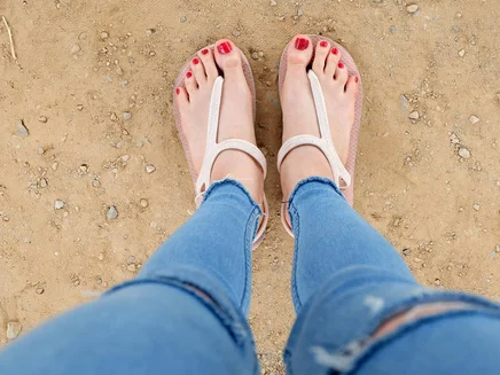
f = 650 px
<question>What's the depth of the white sandal seen at (x=221, y=146) in this frame in centimetres?</question>
<answer>73.8 cm</answer>
<question>Estimate how far from the lens the surface at (x=432, y=245) is. I need it in centimetres.</question>
<answer>75.4 cm</answer>
<question>Say how far the white sandal seen at (x=221, y=146) is from the surface at (x=436, y=203). I need it in centimetres.</question>
<answer>25.4 cm</answer>
<question>Give the depth of the surface at (x=424, y=135) relative to the camera. I need it in centimetres.</question>
<answer>73.6 cm</answer>
